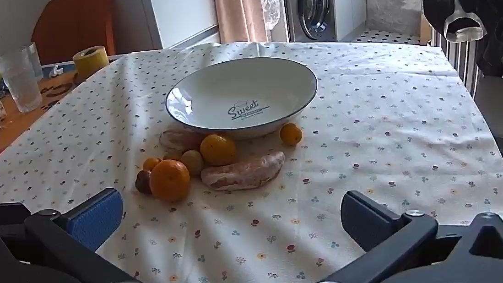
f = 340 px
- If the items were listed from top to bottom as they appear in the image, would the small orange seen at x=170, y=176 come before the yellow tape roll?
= no
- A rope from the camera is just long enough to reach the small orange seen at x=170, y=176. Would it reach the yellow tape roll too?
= no
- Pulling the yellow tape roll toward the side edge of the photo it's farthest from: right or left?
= right
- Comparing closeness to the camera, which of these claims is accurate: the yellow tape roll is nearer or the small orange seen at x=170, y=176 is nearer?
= the small orange is nearer
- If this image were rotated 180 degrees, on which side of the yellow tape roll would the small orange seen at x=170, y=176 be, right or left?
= left
